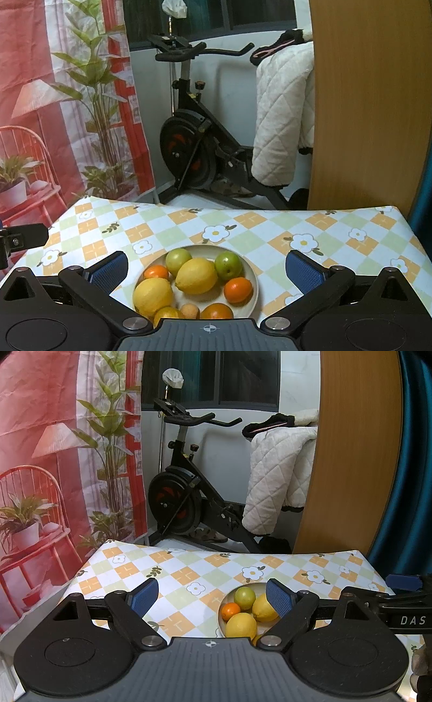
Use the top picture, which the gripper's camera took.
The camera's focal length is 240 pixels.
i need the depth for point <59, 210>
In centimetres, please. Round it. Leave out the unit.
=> 94
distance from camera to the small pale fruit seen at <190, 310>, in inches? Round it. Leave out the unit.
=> 12
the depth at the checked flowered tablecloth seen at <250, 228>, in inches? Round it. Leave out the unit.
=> 20
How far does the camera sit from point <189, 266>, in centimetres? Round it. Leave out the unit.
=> 35
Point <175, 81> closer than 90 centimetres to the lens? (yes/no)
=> No
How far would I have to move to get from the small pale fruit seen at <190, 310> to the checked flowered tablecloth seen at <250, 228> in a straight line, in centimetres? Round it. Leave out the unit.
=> 24
